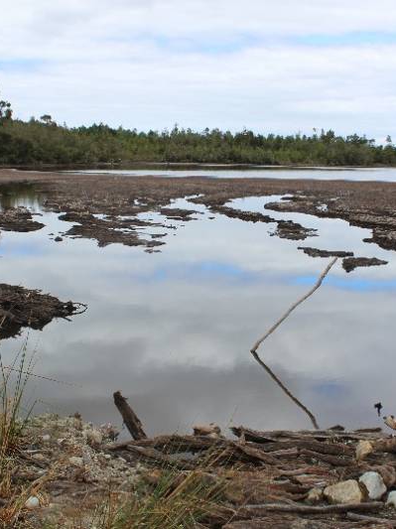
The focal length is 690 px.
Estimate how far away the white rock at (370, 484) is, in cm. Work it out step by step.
Opposite edges: (365, 472), (380, 498)
Actual size ≈ 20.5 cm
Size in pixels = √((380 − 365)² + (498 − 472)²) = 30 px
Depth = focal length × actual size ÷ size in pixels = 690 × 20.5 ÷ 30 = 471.5 cm
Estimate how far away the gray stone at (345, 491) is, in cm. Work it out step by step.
Opposite edges: (325, 497), (362, 489)
Actual size ≈ 24.8 cm
Size in pixels = √((362 − 325)² + (497 − 489)²) = 38 px
Depth = focal length × actual size ÷ size in pixels = 690 × 24.8 ÷ 38 = 450.3 cm
